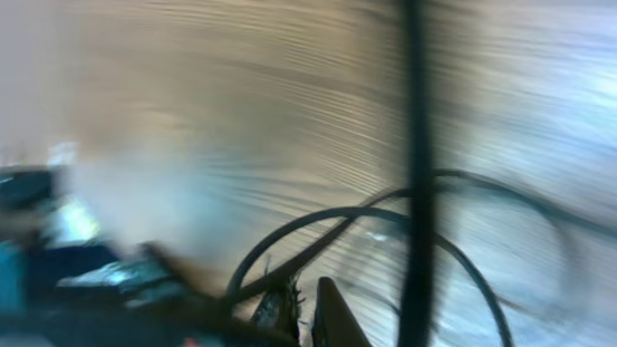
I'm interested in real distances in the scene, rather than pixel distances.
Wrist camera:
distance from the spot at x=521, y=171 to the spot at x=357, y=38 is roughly 0.17 m
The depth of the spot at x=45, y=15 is 0.71 m.
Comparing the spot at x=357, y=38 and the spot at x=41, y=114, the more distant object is the spot at x=41, y=114.
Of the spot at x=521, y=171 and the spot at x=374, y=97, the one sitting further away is the spot at x=374, y=97.
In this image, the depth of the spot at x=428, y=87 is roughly 0.27 m.
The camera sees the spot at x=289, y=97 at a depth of 0.36 m.
